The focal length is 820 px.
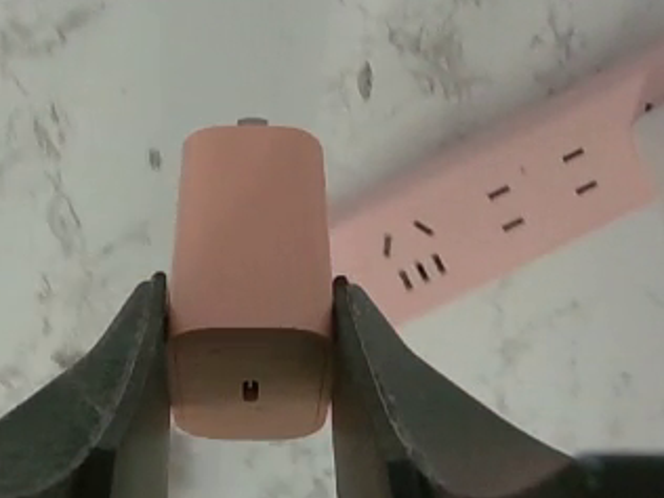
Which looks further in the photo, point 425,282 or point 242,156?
point 425,282

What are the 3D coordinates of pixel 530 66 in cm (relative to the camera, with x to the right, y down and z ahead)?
(7.1, -6.7, 30.0)

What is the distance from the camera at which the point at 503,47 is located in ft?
0.972

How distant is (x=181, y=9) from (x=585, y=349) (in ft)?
0.672

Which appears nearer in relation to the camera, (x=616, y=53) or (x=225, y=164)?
(x=225, y=164)

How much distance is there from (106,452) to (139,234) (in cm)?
22.8

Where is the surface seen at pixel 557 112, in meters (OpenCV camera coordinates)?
(0.076, -0.047, 0.282)

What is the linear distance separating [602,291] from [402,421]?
262 millimetres

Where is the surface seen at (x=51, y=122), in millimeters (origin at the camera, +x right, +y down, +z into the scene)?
(-99, -45, 282)

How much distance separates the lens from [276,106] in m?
0.291

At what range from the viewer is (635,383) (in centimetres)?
34.7

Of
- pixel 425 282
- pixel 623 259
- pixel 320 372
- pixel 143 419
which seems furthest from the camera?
pixel 623 259

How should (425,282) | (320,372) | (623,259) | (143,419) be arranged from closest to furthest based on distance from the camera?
1. (143,419)
2. (320,372)
3. (425,282)
4. (623,259)

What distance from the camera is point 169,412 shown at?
0.109 metres

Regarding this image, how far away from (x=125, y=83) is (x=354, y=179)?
3.53 inches

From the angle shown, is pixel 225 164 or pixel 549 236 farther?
pixel 549 236

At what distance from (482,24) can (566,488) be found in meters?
0.273

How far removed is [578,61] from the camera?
30.2 centimetres

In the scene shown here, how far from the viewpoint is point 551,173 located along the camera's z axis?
0.284m

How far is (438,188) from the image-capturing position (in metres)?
0.280

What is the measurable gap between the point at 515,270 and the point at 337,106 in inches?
3.74

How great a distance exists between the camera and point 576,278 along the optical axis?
328 mm

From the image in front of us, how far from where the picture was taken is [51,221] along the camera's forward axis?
0.960 feet
